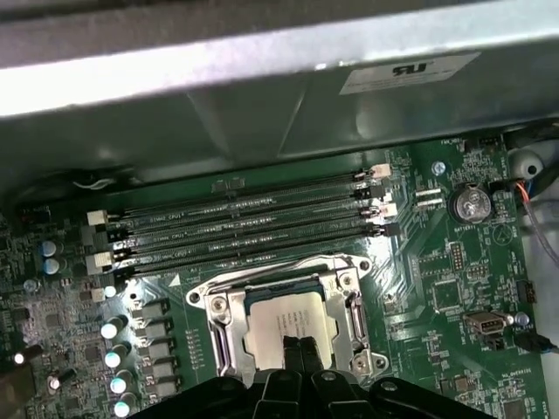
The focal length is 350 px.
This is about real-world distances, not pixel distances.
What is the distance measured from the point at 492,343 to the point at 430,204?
0.086 metres

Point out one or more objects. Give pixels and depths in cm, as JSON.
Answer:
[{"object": "coin battery", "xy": [472, 203], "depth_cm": 19.2}, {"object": "case wall", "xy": [263, 113], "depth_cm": 10.4}, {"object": "silver cpu cover", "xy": [224, 321], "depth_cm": 18.4}]

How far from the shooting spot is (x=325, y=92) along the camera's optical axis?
0.091 metres

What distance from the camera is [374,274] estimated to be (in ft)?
0.634

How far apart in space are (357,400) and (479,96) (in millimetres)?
109

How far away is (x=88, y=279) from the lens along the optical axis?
7.16 inches

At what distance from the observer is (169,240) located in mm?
184

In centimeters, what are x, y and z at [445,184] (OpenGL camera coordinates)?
(9.5, 1.7, -19.7)

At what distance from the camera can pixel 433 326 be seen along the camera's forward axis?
196mm

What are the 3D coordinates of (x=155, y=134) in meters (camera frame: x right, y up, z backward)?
(-0.041, 0.026, -0.112)

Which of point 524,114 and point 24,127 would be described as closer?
point 24,127

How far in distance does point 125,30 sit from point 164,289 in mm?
164

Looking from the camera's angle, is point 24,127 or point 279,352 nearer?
point 24,127

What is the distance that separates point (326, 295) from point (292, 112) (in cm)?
11.0

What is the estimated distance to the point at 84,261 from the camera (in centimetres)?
18.2

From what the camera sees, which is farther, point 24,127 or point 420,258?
point 420,258

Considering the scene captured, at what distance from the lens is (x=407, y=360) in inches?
7.66

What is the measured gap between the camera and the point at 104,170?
0.516ft
